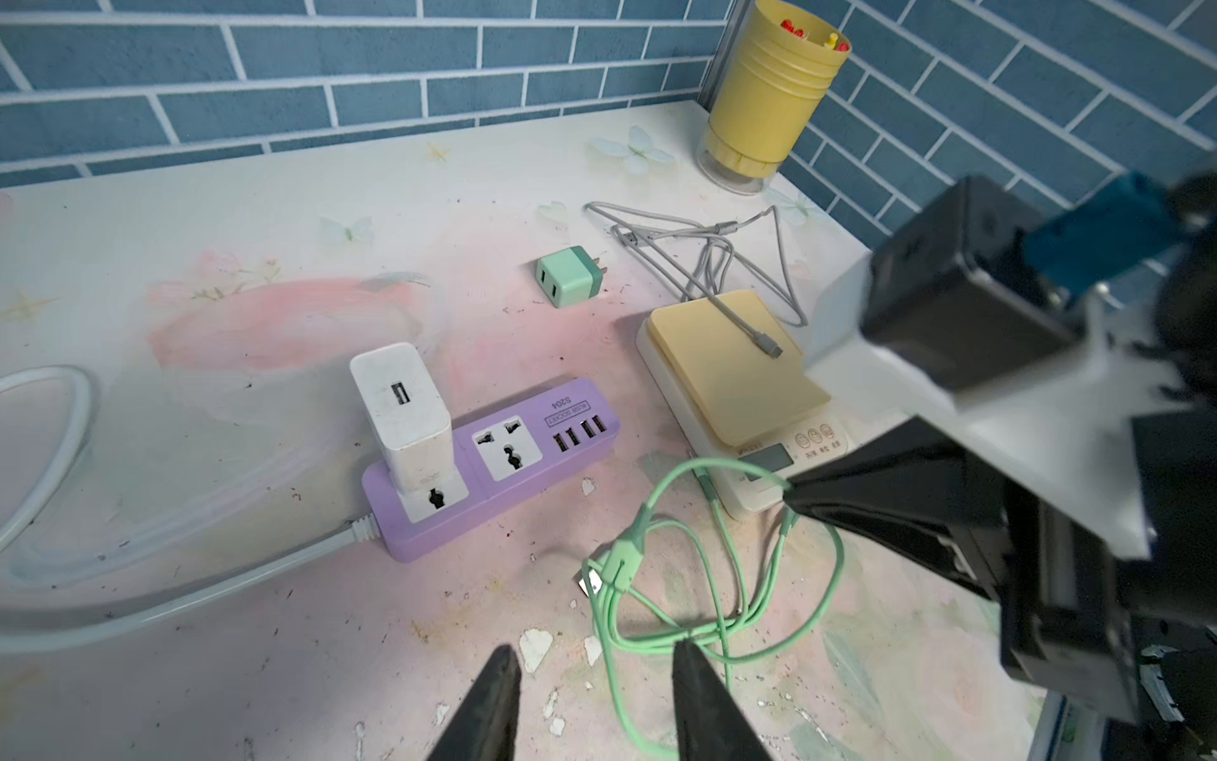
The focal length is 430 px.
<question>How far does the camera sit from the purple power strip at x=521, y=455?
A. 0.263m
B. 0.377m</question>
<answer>A</answer>
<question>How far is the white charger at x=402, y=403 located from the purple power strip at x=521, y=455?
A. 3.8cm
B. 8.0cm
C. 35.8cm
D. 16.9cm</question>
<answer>B</answer>
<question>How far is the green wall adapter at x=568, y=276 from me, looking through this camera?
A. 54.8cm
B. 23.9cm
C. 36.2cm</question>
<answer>C</answer>
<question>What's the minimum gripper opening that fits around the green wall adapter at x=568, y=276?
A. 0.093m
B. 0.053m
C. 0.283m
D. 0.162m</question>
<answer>B</answer>
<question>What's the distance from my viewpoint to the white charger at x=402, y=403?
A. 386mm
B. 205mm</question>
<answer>B</answer>
